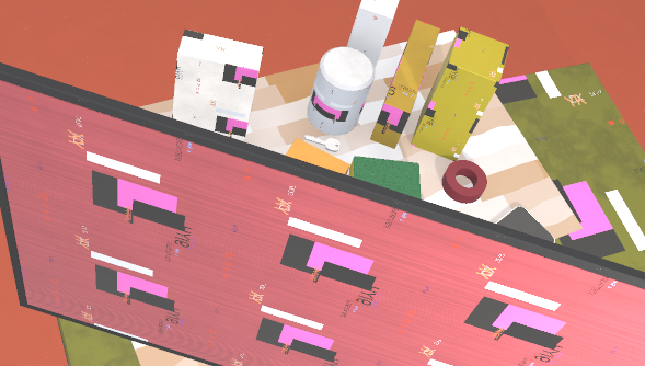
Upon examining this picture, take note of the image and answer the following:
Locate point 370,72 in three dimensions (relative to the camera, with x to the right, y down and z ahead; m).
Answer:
(0.063, -0.145, 1.199)

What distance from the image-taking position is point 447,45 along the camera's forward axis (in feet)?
4.602

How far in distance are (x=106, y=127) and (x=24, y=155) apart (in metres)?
0.095

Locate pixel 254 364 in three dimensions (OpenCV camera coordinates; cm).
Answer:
(-6.6, 17.6, 89.9)

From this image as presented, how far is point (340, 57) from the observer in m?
1.203

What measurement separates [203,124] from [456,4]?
1.551m

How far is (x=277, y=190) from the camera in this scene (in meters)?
0.639

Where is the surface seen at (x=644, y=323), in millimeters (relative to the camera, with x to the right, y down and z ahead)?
(234, 102, 659)

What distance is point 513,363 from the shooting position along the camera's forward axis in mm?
761

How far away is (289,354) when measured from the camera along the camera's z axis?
0.860 m

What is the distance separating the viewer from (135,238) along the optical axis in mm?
750

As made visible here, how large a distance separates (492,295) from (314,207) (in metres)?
0.152

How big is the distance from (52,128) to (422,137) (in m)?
0.699

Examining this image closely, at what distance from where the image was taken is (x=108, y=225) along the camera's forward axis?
0.743m

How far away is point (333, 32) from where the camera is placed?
7.948ft

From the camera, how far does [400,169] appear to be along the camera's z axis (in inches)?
48.19

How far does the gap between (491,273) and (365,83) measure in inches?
22.43
